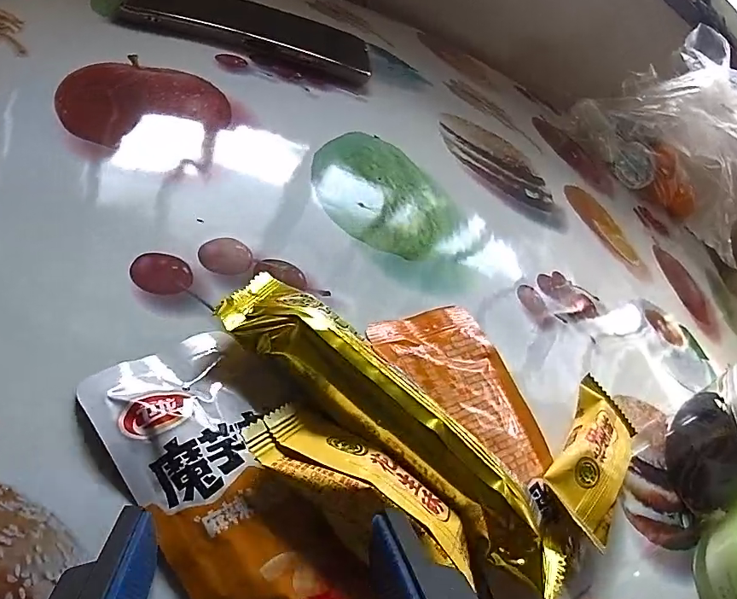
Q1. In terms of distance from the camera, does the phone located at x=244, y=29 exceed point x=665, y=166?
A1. nope

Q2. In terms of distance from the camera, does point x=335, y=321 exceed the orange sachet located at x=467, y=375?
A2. nope

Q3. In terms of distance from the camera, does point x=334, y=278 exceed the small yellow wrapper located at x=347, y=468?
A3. yep

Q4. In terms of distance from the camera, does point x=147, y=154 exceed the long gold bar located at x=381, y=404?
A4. yep

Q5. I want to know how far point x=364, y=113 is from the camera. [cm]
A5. about 29.4 cm

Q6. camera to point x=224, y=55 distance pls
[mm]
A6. about 272 mm

